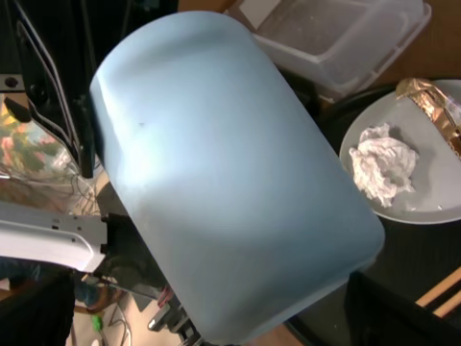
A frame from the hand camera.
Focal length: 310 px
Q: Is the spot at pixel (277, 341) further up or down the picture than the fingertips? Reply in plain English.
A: In the picture, the spot at pixel (277, 341) appears further down.
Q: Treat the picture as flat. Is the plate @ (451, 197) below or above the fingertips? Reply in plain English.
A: In the picture, the plate @ (451, 197) is above the fingertips.
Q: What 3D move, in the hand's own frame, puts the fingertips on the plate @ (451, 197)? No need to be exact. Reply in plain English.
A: Move 26 cm to the right, 9 cm down and 22 cm forward.
